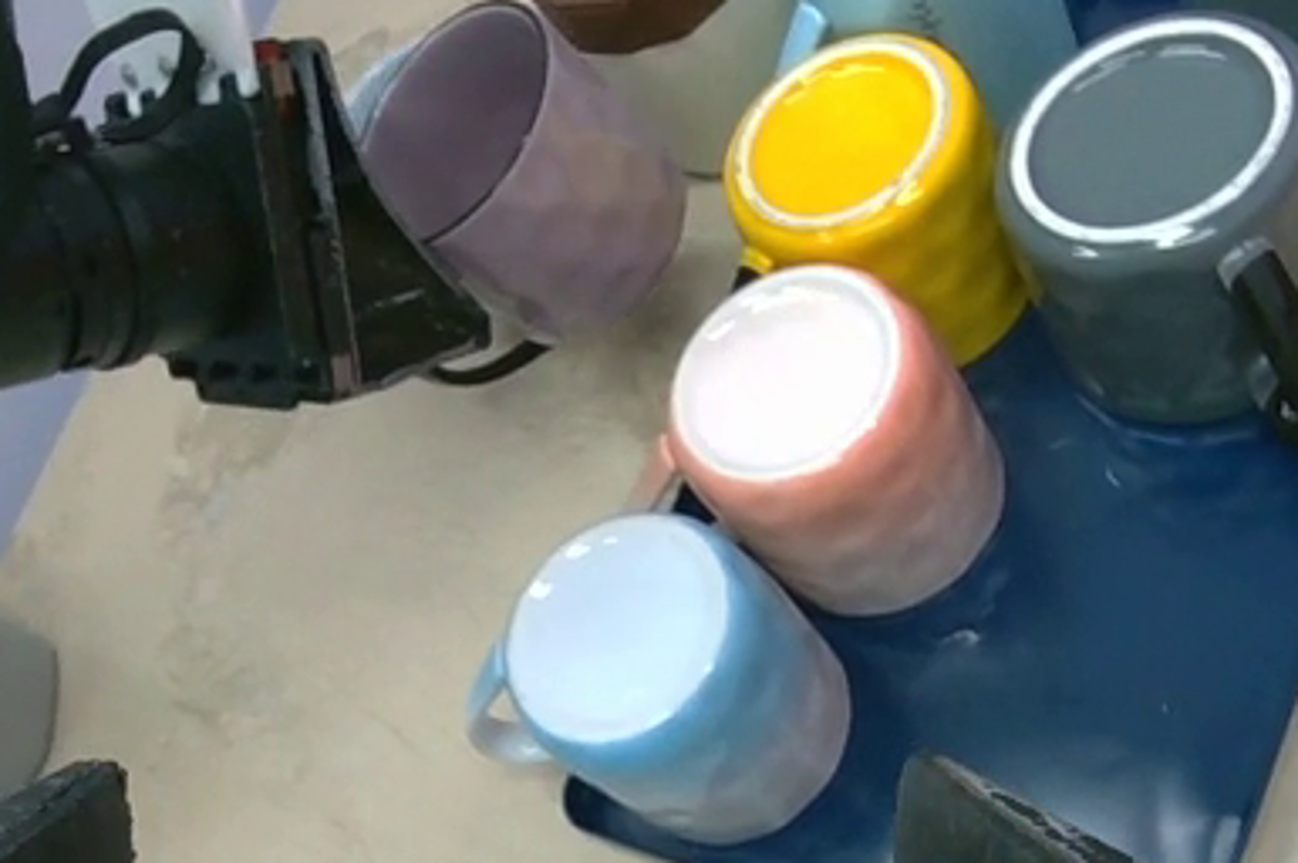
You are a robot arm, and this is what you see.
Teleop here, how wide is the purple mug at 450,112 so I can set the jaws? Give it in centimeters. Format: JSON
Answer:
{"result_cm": 7.9}
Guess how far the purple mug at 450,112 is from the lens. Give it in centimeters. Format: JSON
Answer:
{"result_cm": 46.7}
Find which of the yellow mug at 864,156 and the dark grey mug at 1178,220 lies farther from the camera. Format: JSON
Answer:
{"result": "yellow mug"}
